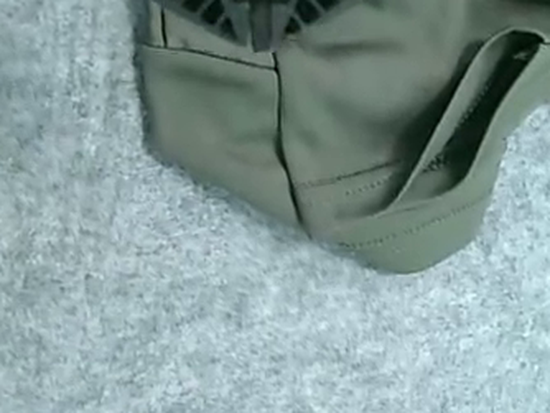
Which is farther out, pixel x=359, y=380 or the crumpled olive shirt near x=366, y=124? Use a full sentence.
For pixel x=359, y=380 versus the crumpled olive shirt near x=366, y=124, the deeper object is pixel x=359, y=380.
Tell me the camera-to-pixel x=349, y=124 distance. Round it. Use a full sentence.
Measured from the camera, pixel x=349, y=124 is 10 inches away.
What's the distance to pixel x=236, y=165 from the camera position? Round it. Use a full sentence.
The distance from the camera to pixel x=236, y=165 is 9 inches.
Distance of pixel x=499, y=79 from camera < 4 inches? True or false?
false
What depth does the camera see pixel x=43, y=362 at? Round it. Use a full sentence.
The depth of pixel x=43, y=362 is 9 inches.
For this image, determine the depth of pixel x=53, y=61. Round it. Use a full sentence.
Looking through the camera, pixel x=53, y=61 is about 9 inches away.
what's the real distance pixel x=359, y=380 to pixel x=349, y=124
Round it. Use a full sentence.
The actual distance between pixel x=359, y=380 and pixel x=349, y=124 is close to 4 inches.
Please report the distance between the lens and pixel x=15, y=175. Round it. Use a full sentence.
In this image, the depth of pixel x=15, y=175 is roughly 9 inches.
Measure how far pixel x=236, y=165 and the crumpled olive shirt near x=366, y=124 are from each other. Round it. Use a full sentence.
The direct distance between pixel x=236, y=165 and the crumpled olive shirt near x=366, y=124 works out to 2 inches.
